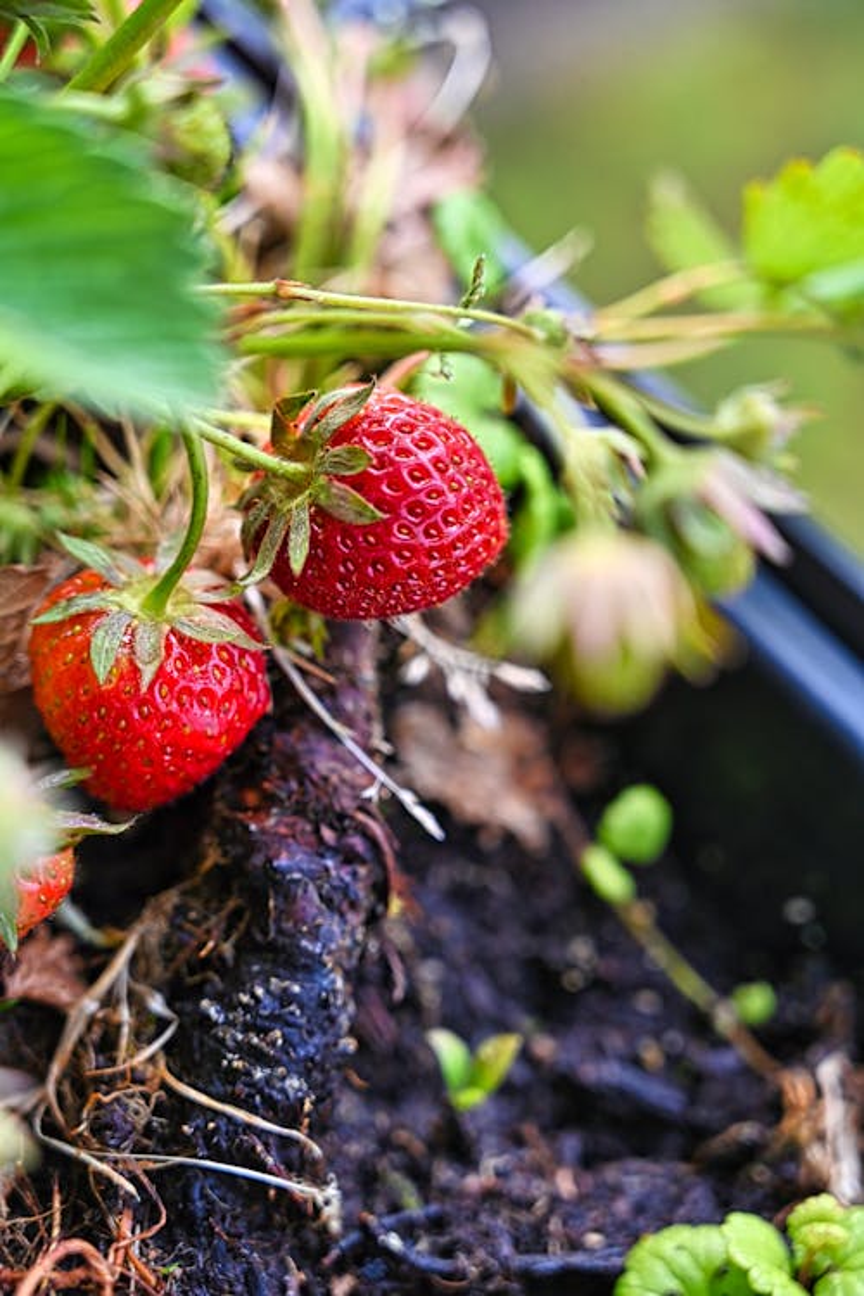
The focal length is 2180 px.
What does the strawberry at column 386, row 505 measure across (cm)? 2.8
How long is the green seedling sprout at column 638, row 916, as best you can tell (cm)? 4.7
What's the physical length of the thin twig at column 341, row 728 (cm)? 3.8
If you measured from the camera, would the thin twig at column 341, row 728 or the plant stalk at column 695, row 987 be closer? thin twig
